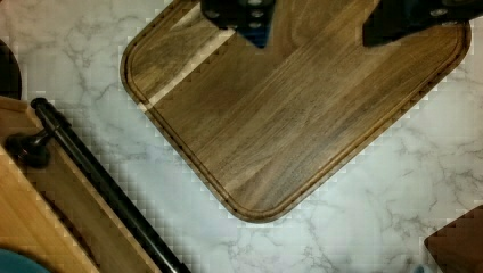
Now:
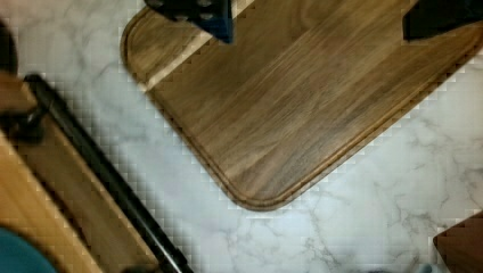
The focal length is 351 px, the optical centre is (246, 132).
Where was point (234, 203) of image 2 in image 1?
[234, 216]
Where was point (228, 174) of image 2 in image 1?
[227, 188]
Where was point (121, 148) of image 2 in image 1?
[122, 166]
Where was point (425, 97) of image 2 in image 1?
[412, 106]
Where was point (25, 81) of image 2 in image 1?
[30, 105]
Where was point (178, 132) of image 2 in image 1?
[178, 150]
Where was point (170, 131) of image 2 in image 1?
[170, 149]
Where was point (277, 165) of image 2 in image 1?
[274, 177]
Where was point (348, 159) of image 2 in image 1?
[340, 169]
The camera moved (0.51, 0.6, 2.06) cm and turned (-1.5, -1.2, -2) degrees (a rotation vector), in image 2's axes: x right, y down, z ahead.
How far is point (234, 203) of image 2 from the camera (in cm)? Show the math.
Match in image 1: (234, 216)
Lens distortion: small
With the camera's turn undone = (234, 216) rotated by (1.5, 1.2, 2) degrees = (239, 206)
Shift in x = 239 - 234 = 5 px, too small to triangulate
Depth by eye ≈ 44.0 cm
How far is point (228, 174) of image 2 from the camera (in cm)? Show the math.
Match in image 1: (227, 188)
Lens distortion: small
With the camera's turn undone = (227, 188) rotated by (1.5, 1.2, 2) degrees = (233, 178)
Shift in x = 233 - 228 = 5 px, too small to triangulate
Depth by eye ≈ 42.8 cm
